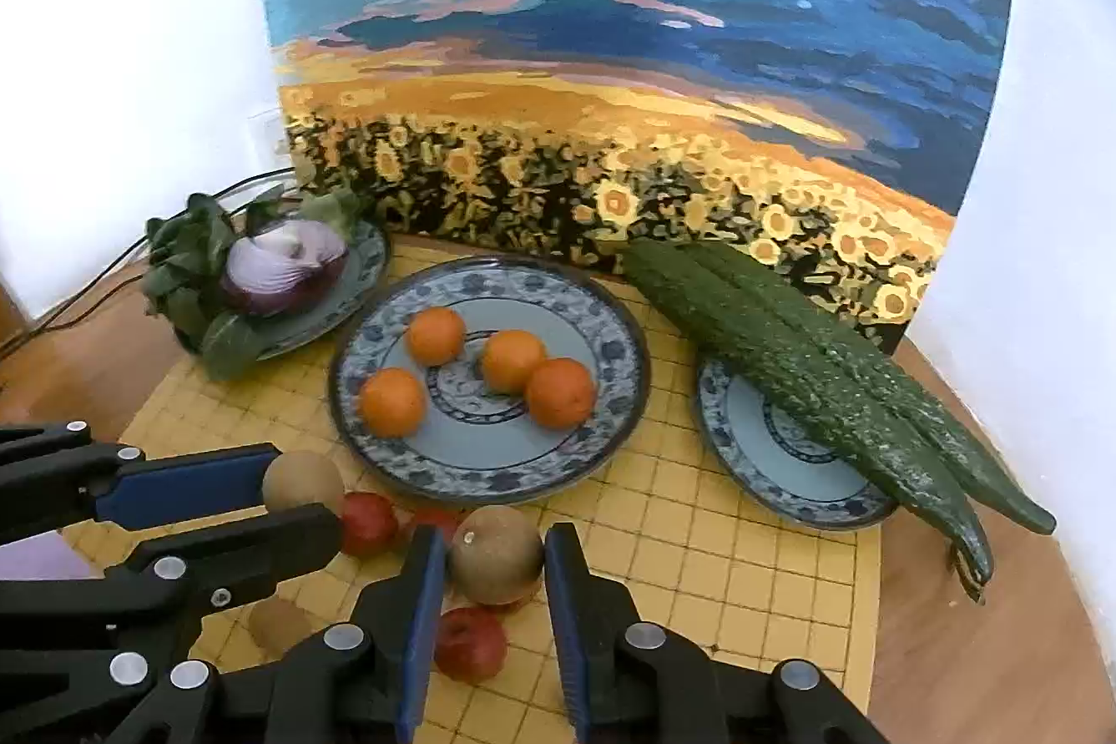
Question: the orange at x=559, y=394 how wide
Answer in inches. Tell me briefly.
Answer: That'd be about 1.4 inches.

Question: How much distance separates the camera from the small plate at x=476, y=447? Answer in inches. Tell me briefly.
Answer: Around 10.2 inches.

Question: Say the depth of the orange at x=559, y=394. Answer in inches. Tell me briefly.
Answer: Maybe 9.5 inches.

